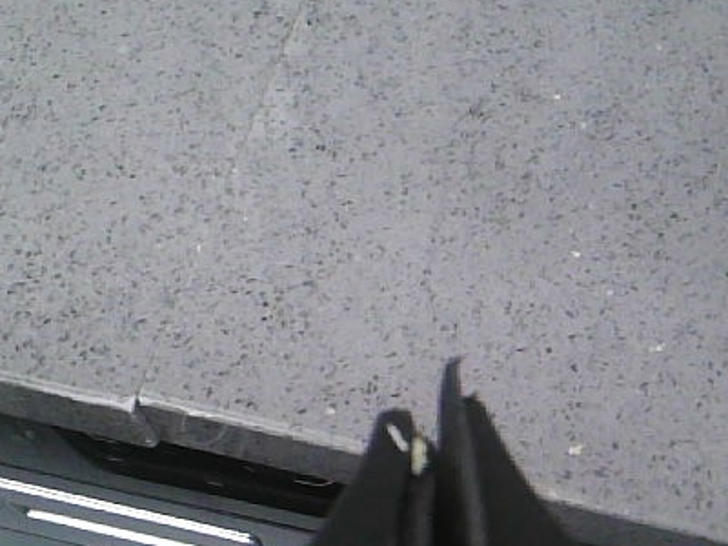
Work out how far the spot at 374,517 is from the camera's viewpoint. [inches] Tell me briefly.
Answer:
Maybe 3.4 in.
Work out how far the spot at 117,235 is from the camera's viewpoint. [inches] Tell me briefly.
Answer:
Maybe 12.9 in.
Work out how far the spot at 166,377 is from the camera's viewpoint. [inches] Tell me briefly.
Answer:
Maybe 11.9 in.
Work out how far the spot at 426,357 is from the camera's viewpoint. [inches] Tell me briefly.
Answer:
Maybe 11.9 in.
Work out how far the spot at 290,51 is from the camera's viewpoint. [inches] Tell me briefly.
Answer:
Maybe 14.5 in.
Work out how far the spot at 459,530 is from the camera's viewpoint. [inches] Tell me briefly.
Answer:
Maybe 3.4 in.
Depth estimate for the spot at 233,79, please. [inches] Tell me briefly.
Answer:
Close to 14.3 in.
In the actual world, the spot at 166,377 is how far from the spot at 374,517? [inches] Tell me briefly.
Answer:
Somewhere around 8.9 in.
